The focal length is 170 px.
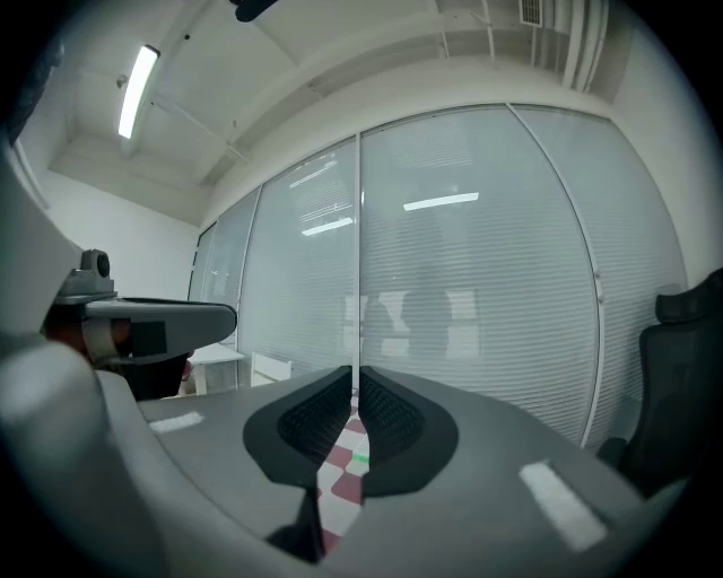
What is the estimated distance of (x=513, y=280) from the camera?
0.512m

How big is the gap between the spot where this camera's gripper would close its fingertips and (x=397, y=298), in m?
0.610

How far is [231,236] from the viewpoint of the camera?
1471 mm

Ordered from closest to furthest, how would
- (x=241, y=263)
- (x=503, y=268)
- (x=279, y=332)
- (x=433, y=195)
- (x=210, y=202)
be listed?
(x=503, y=268) → (x=433, y=195) → (x=279, y=332) → (x=241, y=263) → (x=210, y=202)

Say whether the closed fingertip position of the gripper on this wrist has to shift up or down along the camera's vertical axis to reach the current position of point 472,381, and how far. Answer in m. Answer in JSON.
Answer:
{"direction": "down", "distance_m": 0.299}

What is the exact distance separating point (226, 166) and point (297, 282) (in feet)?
9.729

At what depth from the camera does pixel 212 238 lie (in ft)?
5.715

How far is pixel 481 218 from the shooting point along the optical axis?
59.3 cm

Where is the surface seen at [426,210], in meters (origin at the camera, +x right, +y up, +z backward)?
(0.292, 0.336, -0.702)

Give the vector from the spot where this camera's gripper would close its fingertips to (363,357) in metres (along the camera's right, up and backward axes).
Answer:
(0.015, -0.262, -0.607)

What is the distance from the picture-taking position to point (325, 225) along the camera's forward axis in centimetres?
92.7

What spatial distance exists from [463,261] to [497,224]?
221 mm

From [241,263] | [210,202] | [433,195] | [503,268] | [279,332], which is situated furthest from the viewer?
[210,202]

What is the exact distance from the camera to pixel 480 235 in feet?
1.931

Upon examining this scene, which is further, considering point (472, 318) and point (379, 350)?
point (379, 350)

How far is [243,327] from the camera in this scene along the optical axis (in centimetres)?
111.1

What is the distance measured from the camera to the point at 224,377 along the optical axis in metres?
1.144

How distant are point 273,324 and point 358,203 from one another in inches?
33.84

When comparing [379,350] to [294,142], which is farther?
[294,142]

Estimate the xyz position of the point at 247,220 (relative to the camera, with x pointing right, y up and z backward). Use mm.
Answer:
(-1047, 600, -1356)

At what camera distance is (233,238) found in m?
1.435

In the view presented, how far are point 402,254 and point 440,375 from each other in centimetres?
51.2

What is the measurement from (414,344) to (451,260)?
14.42 inches

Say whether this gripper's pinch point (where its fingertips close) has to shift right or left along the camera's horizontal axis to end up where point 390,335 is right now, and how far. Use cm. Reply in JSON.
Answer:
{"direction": "right", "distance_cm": 12.6}

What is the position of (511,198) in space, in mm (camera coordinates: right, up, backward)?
(640, 374, -543)

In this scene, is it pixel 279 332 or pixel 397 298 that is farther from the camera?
pixel 279 332

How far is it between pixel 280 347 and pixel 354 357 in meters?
0.488
